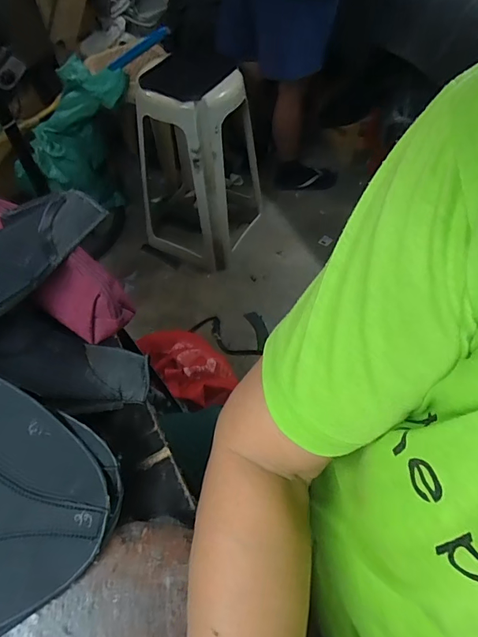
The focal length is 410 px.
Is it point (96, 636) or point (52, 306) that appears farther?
point (52, 306)

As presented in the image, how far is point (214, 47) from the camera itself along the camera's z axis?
1.479m

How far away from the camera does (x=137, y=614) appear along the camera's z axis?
28.3 cm

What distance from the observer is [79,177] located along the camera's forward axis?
1.421 meters

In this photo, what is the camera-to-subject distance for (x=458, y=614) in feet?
0.635

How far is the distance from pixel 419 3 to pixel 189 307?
0.973m

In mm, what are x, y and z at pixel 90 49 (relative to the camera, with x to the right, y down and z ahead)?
(-567, -1025, 1563)

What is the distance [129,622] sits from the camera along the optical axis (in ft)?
0.920

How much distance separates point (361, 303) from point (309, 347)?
0.040 metres

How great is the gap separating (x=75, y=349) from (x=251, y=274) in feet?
3.460

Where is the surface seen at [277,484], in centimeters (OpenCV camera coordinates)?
(2.3, 10.1, 24.9)

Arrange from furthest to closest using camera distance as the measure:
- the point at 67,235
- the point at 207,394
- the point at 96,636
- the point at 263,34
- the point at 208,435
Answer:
the point at 263,34, the point at 207,394, the point at 208,435, the point at 67,235, the point at 96,636

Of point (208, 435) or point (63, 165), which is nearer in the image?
point (208, 435)

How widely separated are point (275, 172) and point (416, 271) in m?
1.554

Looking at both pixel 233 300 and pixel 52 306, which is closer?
pixel 52 306

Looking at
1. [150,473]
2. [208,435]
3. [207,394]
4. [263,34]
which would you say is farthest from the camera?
[263,34]

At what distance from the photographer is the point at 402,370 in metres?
0.184

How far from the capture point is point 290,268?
144.2 cm

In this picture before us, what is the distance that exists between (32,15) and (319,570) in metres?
1.795

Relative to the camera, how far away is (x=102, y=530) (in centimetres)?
29.6

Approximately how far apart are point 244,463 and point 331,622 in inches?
7.19

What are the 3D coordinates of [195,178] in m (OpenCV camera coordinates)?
(-0.121, -0.394, 1.154)

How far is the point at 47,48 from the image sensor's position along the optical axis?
1467 mm
